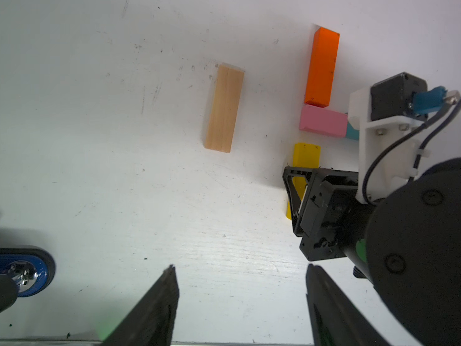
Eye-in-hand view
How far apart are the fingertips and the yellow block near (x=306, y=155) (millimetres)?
Around 182mm.
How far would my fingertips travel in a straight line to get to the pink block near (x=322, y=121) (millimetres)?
Around 210mm.
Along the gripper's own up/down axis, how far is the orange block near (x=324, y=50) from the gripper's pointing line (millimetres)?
83mm up.
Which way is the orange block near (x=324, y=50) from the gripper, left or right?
Right.
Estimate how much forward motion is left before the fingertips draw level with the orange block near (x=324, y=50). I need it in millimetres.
Around 225mm.
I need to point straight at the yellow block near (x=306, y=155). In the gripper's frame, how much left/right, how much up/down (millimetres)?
72mm right, 23mm down.
